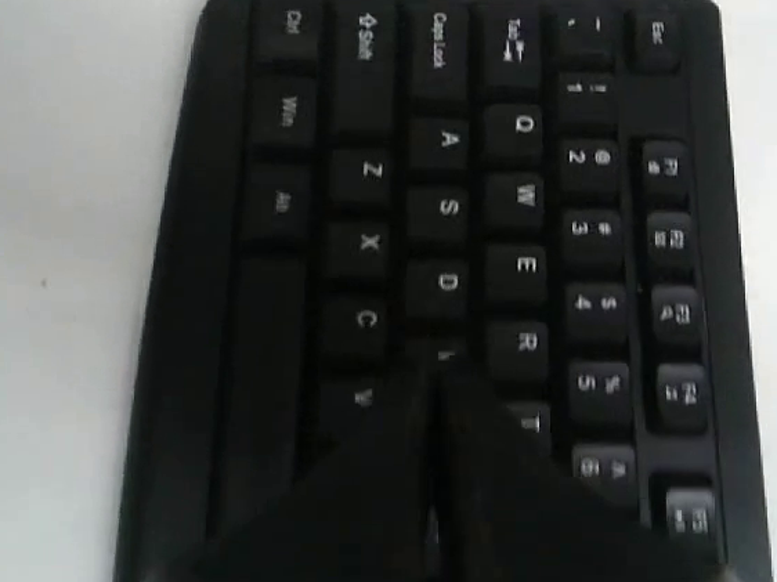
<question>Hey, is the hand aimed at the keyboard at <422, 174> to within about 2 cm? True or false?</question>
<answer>False</answer>
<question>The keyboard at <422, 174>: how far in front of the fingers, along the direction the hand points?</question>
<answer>Approximately 6.4 cm.</answer>
